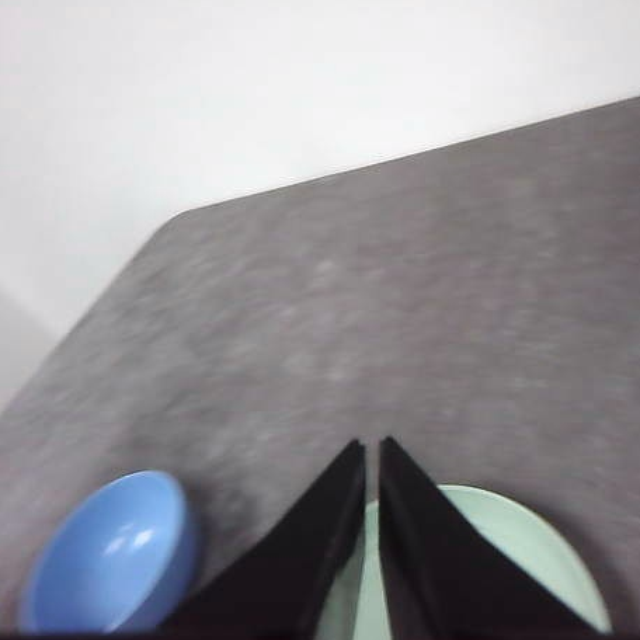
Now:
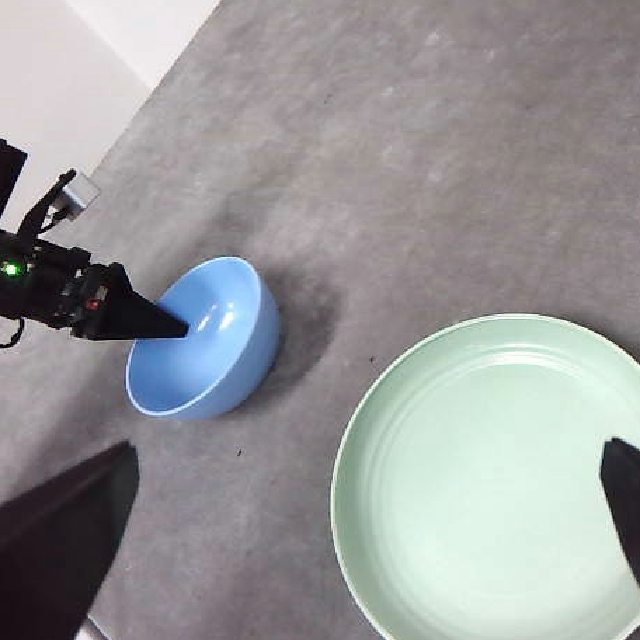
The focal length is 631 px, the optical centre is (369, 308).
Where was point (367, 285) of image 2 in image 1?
[279, 486]
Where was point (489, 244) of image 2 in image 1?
[391, 430]
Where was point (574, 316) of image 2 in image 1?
[480, 483]
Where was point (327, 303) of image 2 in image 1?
[240, 510]
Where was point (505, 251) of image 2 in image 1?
[407, 434]
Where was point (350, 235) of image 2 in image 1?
[260, 440]
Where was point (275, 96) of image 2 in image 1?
[185, 326]
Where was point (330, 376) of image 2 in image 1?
hidden
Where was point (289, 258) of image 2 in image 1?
[200, 471]
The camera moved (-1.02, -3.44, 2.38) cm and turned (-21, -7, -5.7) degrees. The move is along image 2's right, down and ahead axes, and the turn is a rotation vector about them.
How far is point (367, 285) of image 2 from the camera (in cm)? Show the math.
In image 1: (279, 486)
Lens distortion: small
With the camera's turn undone = (279, 486) rotated by (21, 7, 5.7) degrees = (354, 244)
Shift in y = 244 − 285 = -41 px
Pixels from centre = 244 − 308 = -64 px
Depth = (focal length × move down − pixels from centre × move ahead) / shift = (631 × (-3.44) − (-64) × 2.38) / (-41) = (-2170.64 − (-152.32)) / (-41) = -2018.32 / (-41) = 49.2 cm
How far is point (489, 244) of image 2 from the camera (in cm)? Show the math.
In image 1: (391, 430)
Lens distortion: small
With the camera's turn undone = (391, 430) rotated by (21, 7, 5.7) degrees = (469, 202)
Shift in y = 202 − 244 = -42 px
Pixels from centre = 202 − 308 = -106 px
Depth = (focal length × move down − pixels from centre × move ahead) / shift = (631 × (-3.44) − (-106) × 2.38) / (-42) = (-2170.64 − (-252.28)) / (-42) = -1918.36 / (-42) = 45.7 cm
